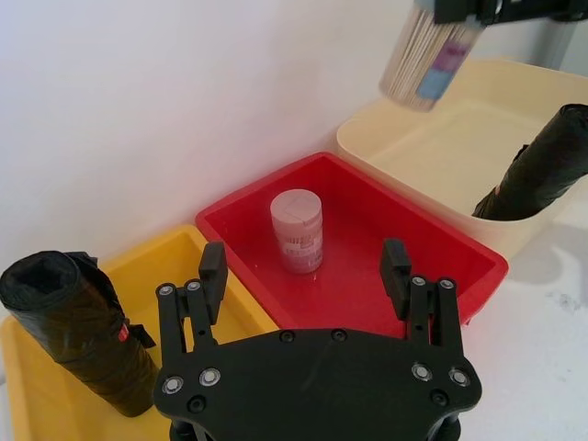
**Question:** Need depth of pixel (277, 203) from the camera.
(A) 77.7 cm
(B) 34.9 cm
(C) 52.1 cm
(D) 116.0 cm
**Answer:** (B) 34.9 cm

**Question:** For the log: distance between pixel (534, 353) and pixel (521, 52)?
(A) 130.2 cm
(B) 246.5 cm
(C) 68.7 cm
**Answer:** (C) 68.7 cm

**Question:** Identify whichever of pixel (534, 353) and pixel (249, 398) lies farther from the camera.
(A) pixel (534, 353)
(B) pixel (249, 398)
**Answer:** (A) pixel (534, 353)

